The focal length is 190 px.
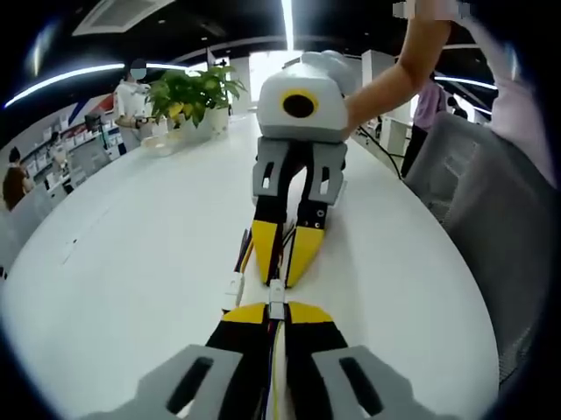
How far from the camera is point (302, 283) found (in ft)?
0.463

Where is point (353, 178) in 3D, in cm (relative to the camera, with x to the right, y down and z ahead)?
(13.0, -6.9, 29.7)

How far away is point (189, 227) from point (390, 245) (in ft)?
0.741

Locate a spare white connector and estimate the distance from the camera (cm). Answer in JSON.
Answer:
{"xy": [232, 295], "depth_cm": 12.3}

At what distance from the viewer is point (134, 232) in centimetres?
19.7

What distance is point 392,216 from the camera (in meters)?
0.206

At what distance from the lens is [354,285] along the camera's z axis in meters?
0.135

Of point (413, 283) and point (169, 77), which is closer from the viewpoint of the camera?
point (413, 283)

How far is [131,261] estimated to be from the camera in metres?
0.156

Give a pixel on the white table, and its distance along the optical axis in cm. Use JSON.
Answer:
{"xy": [132, 236], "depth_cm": 19.0}

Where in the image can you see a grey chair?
[491, 201]

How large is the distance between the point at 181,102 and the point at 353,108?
1.735ft

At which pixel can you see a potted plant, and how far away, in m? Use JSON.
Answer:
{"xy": [193, 92], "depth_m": 0.466}

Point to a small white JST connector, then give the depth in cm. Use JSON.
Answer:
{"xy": [277, 293], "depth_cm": 12.5}

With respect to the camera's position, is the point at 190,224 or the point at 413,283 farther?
the point at 190,224

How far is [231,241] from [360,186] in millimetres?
211

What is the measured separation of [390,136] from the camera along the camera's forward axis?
115.43 inches

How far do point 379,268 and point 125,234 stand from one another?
31.2 centimetres

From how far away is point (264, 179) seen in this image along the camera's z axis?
6.15 inches

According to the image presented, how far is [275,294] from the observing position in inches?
4.89

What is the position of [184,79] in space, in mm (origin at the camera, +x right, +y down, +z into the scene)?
(-317, -469, 431)

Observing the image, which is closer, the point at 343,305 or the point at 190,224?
the point at 343,305
